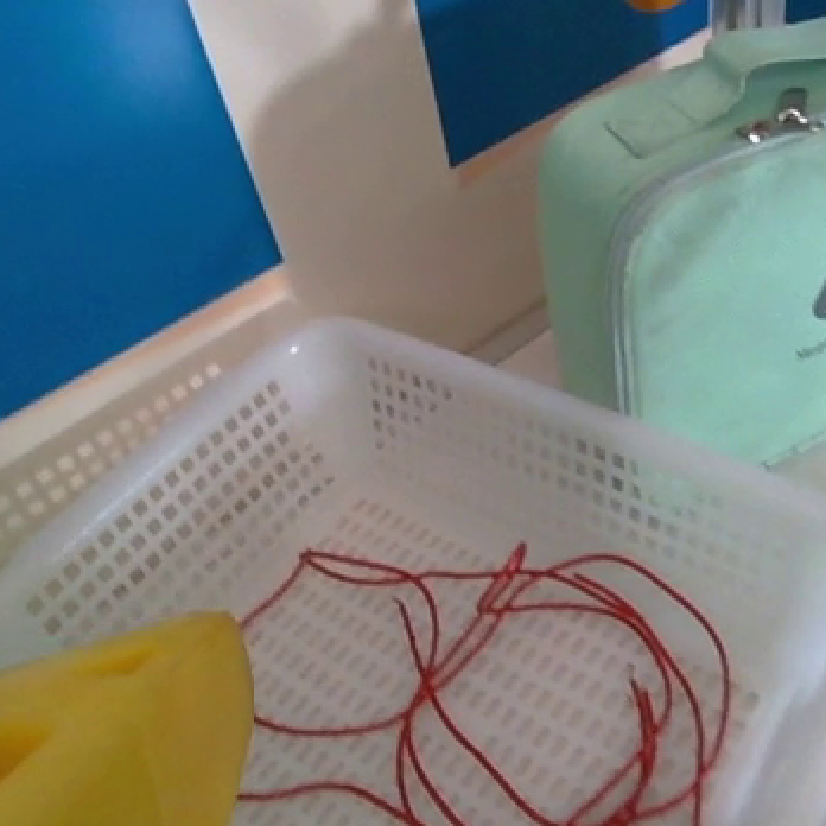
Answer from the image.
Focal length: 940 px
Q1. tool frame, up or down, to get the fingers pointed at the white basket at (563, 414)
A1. In gripper coordinates, the vertical direction toward the white basket at (563, 414) is down.

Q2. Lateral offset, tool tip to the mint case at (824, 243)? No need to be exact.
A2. For the mint case at (824, 243): 13 cm to the right.

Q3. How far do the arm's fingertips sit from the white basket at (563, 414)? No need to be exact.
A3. About 36 cm straight-line.

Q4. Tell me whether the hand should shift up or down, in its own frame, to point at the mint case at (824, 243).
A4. In the tool frame, pointing straight at the mint case at (824, 243) requires the gripper to move down.

